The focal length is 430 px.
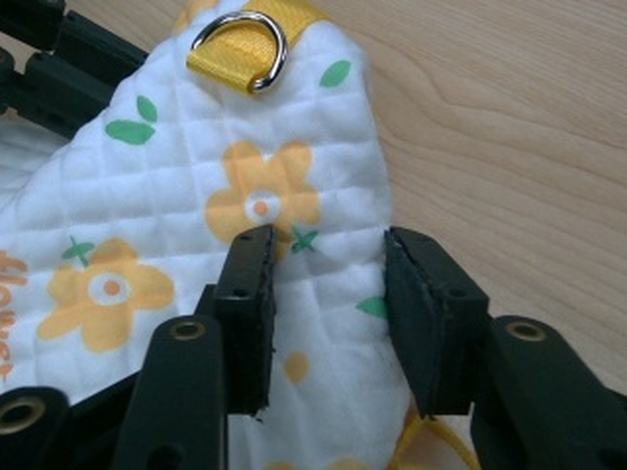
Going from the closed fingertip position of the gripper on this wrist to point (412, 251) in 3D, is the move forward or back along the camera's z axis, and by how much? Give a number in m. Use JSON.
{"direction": "back", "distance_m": 0.026}

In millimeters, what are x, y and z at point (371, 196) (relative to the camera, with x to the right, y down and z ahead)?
(13, -9, 100)

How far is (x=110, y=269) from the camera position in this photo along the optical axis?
0.102 metres

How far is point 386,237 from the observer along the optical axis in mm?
98

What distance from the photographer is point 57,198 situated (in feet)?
0.317

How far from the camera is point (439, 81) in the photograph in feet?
0.557

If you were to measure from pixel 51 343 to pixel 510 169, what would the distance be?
0.472ft

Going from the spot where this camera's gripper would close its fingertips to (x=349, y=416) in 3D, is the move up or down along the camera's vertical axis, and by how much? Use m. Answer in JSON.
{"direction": "down", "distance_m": 0.030}

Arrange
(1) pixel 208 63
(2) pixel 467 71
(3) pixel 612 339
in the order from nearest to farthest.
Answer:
(1) pixel 208 63 → (3) pixel 612 339 → (2) pixel 467 71

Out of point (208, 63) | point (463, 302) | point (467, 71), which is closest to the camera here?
point (463, 302)

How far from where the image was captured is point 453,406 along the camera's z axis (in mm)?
74

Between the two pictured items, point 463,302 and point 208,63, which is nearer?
point 463,302

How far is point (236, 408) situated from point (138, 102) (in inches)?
2.93

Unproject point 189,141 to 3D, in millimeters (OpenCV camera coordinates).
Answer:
(-30, -22, 100)

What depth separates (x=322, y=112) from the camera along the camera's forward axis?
0.315ft

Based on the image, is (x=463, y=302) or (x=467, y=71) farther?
(x=467, y=71)

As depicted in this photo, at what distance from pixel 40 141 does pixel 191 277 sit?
0.112m

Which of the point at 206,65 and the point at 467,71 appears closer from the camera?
the point at 206,65

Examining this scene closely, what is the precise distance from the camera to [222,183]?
0.100m

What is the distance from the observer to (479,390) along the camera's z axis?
70 mm

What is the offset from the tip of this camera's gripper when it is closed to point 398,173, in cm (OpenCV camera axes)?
(2.6, -2.8, 3.9)

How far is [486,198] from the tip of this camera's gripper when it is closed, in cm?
6.3

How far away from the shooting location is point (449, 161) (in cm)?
15.1

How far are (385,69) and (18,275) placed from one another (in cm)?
15.0

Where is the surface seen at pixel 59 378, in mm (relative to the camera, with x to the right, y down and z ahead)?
(-58, 33, 94)

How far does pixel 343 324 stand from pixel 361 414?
0.018 metres
